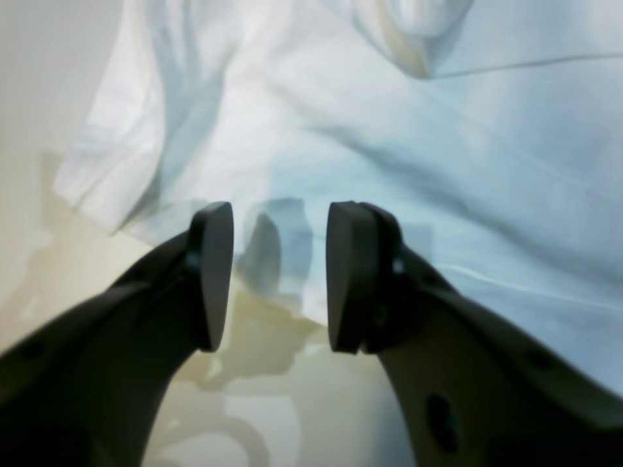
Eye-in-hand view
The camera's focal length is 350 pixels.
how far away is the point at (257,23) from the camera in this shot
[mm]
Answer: 146
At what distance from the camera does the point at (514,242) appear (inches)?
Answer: 6.4
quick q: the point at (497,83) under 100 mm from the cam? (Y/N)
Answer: N.
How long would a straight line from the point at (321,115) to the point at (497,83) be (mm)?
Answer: 78
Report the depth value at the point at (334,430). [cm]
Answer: 18.6
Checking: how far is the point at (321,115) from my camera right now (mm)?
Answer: 150
